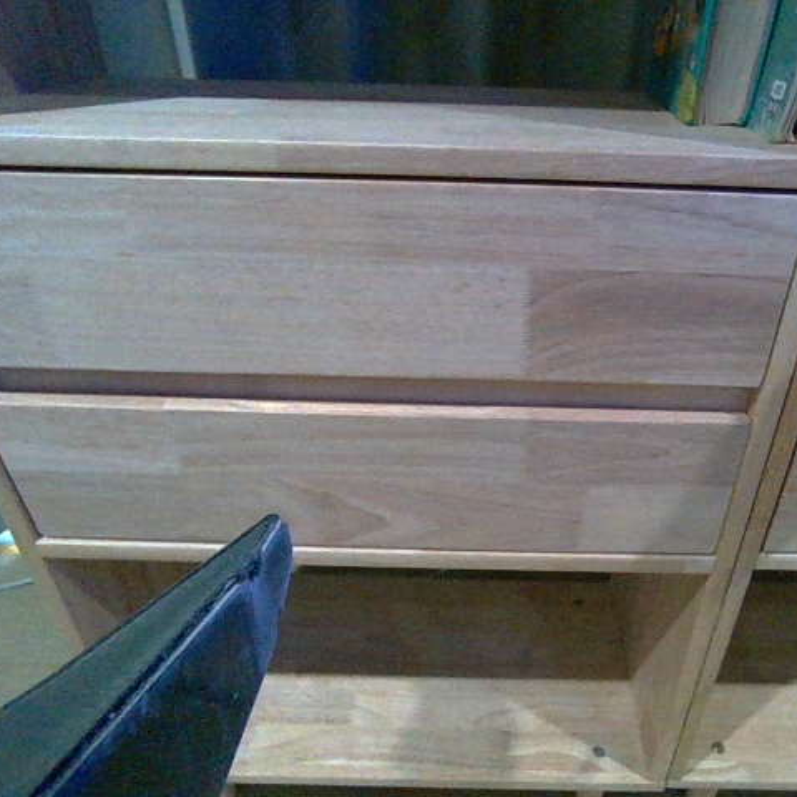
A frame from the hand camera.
Given the wrist camera frame, should the end effector be moved up or down to point directly at the teal book near (782, 65)? Up.
State whether the teal book near (782, 65) appears left or right of the gripper. Right.
